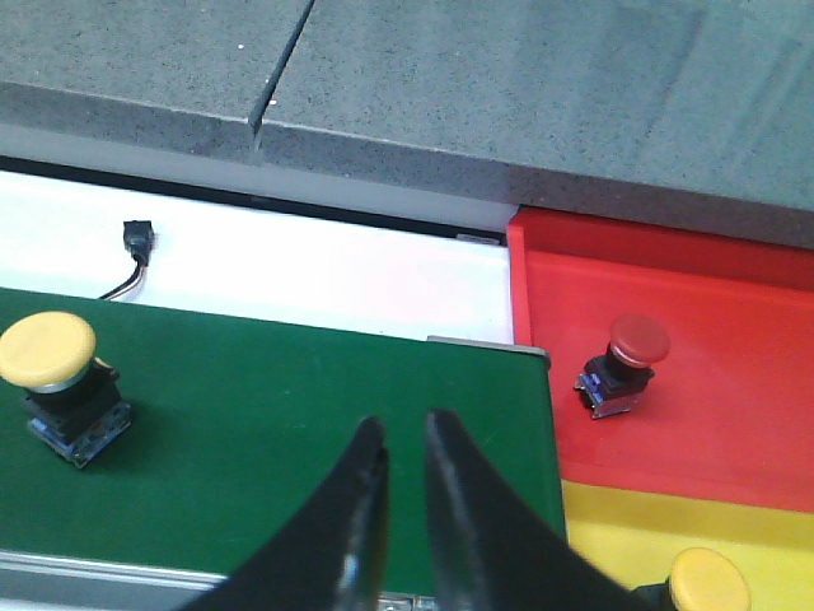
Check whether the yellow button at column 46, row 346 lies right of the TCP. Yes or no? No.
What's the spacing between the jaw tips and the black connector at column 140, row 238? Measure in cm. The black connector at column 140, row 238 is 43.0 cm away.
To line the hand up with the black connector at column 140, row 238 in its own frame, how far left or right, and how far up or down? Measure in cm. Shift 20.9 cm left and 6.2 cm down.
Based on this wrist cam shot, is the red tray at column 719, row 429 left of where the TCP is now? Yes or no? No.
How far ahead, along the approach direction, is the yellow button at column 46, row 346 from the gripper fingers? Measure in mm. About 138 mm along the axis.
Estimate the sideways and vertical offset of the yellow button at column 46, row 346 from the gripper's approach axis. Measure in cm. Go 15.2 cm left and 4.3 cm down.
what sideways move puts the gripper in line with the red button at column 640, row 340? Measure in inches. Should be 5.7 in right.
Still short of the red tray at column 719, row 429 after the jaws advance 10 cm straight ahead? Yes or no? Yes.
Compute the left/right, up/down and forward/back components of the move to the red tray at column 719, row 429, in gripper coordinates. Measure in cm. The gripper should go 22.0 cm right, 17.9 cm down and 29.0 cm forward.
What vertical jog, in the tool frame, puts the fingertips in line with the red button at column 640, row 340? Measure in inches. It's 3.9 in down in the gripper's frame.
